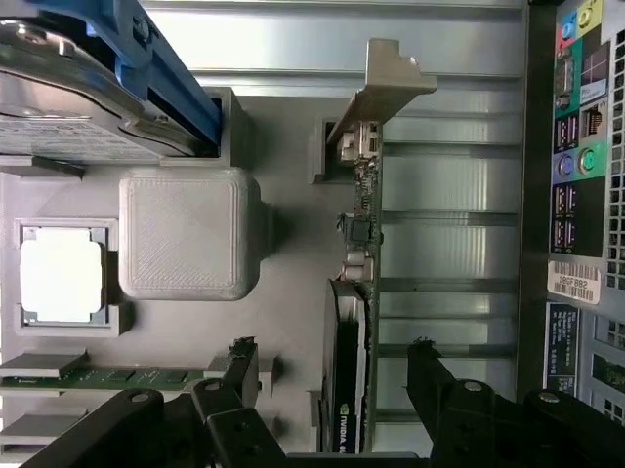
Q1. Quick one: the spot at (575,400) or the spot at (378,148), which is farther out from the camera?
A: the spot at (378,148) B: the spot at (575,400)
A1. A

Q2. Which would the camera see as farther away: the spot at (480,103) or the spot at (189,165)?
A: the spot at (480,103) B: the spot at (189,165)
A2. A

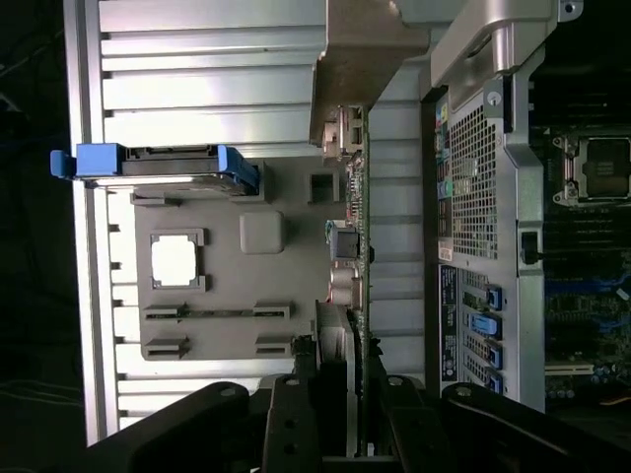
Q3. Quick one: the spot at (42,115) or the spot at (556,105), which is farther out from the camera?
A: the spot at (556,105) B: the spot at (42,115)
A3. B

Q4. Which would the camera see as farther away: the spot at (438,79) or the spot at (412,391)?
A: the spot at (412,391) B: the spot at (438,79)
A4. B

